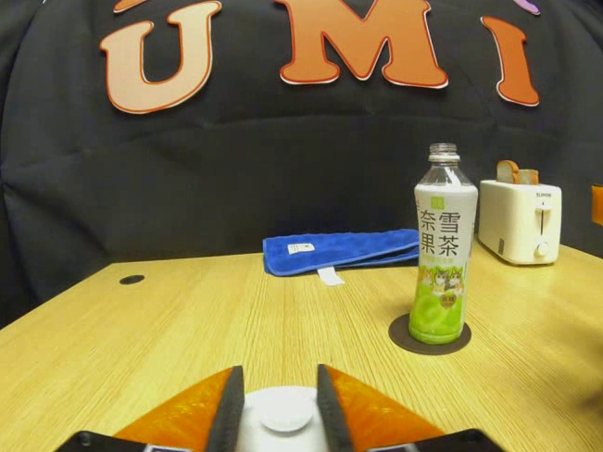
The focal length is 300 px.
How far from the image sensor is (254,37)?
512 mm

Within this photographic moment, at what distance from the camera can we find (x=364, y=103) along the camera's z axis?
559 millimetres

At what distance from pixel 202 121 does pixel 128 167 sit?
203mm

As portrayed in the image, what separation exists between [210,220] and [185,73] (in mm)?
381

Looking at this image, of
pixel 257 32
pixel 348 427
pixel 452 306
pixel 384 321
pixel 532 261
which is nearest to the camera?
pixel 348 427

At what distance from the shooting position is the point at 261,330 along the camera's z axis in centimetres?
34.5

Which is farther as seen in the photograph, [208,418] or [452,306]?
[452,306]

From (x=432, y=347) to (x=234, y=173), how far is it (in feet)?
1.681

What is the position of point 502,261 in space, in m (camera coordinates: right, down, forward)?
(0.384, 0.068, 0.466)

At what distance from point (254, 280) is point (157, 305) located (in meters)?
0.182

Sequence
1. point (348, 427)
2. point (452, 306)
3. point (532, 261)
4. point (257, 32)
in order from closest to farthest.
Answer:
point (348, 427) < point (452, 306) < point (532, 261) < point (257, 32)

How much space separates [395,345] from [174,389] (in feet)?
0.756

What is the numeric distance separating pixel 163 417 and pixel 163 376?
19.6 centimetres

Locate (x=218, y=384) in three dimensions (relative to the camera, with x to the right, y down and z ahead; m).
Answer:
(-0.039, 0.087, 0.120)

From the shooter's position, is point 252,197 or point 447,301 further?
point 252,197

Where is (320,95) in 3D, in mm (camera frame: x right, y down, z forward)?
(43, -304, 556)

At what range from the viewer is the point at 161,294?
0.469 meters

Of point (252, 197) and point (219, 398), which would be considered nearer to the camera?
point (219, 398)

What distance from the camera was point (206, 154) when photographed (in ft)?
1.918

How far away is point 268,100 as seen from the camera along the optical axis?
559 millimetres

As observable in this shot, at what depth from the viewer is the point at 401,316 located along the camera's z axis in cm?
34.4

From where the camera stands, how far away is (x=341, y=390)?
11.8cm

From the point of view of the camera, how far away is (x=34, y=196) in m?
0.516
